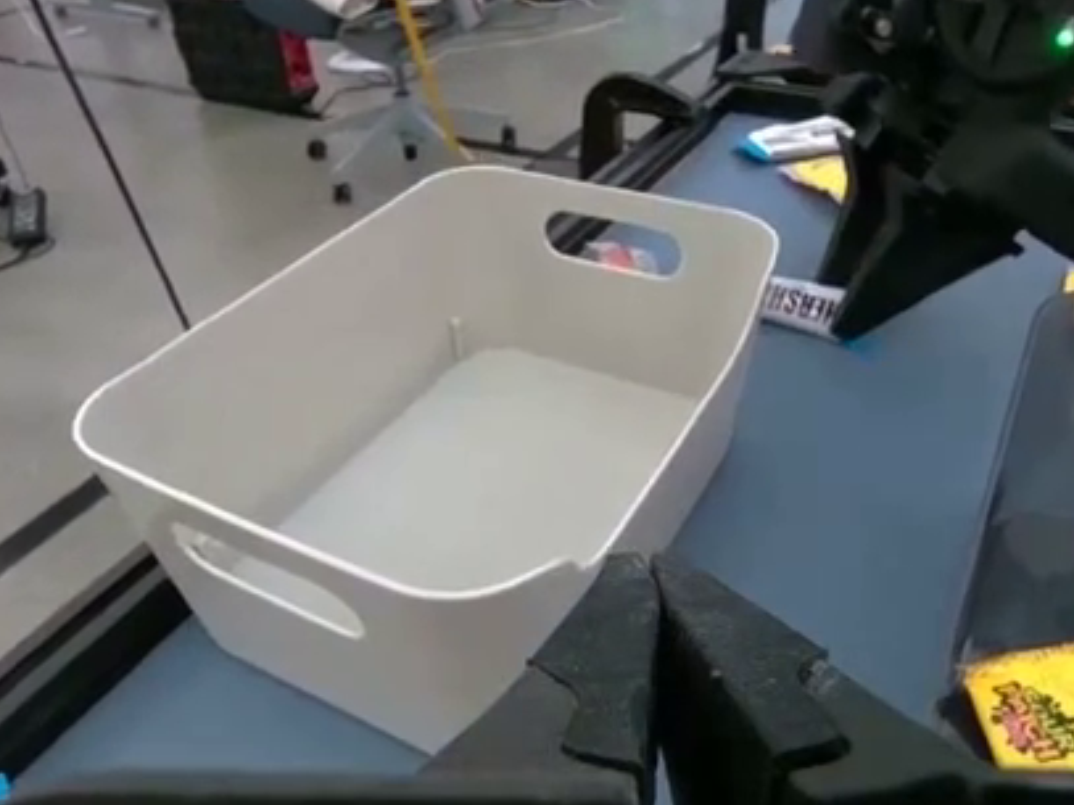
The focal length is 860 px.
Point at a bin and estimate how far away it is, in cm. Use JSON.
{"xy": [436, 479], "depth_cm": 31.7}
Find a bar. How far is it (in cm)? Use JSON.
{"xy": [803, 304], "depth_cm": 39.2}
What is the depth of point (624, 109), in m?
0.563
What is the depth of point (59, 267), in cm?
227.1
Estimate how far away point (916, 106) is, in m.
0.332
